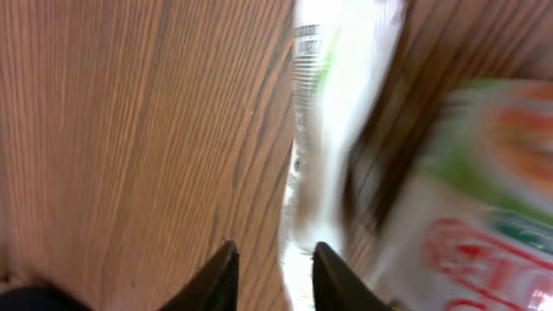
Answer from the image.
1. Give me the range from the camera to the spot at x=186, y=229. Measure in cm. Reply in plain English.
Seen from the camera, the spot at x=186, y=229 lies at a depth of 24.2 cm.
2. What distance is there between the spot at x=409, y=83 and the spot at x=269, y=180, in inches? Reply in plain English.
The spot at x=269, y=180 lies at a distance from the spot at x=409, y=83 of about 4.3 in.
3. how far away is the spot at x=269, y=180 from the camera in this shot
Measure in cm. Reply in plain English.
Seen from the camera, the spot at x=269, y=180 lies at a depth of 20.1 cm.
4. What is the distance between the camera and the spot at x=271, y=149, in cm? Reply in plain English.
The depth of the spot at x=271, y=149 is 19.3 cm.
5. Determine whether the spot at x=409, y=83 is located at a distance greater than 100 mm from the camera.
yep
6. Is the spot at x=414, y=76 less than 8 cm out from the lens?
nope
